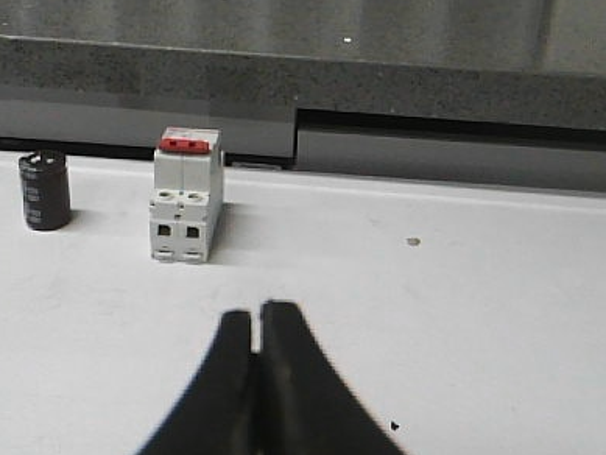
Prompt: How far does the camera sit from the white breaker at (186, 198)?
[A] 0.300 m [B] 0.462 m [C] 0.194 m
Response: B

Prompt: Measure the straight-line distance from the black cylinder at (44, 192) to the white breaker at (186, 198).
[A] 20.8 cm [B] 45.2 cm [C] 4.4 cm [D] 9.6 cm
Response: D

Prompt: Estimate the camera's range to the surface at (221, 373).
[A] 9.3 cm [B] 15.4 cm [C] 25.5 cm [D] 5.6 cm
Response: A

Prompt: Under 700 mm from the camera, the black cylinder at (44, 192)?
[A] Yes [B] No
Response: A

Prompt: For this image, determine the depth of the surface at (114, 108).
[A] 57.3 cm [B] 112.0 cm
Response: A

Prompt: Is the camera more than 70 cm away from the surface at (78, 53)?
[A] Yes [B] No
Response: B

